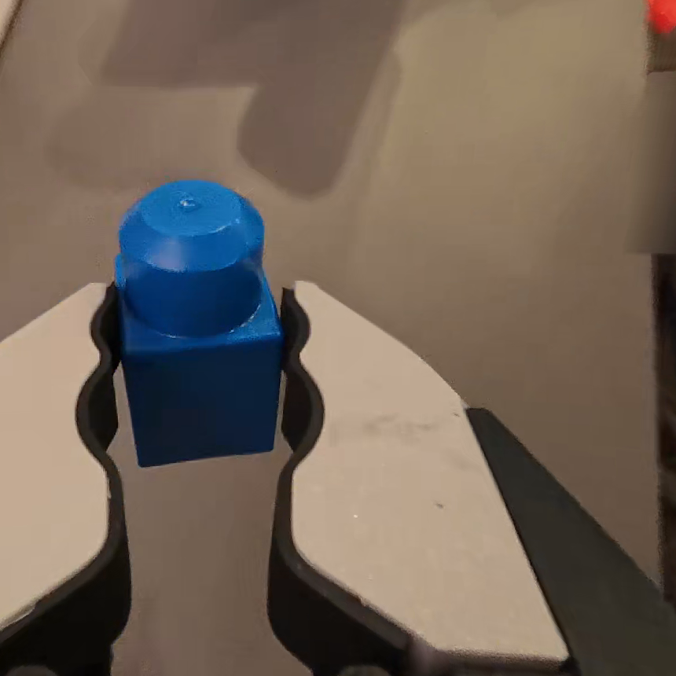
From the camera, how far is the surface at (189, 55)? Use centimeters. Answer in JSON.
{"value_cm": 27.9}

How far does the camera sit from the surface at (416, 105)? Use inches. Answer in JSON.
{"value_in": 12.0}

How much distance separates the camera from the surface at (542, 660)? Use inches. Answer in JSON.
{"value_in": 2.6}

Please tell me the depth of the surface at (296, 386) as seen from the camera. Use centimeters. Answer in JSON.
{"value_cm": 10.1}

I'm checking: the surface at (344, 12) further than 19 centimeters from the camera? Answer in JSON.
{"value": true}

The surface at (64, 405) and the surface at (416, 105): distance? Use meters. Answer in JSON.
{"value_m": 0.259}

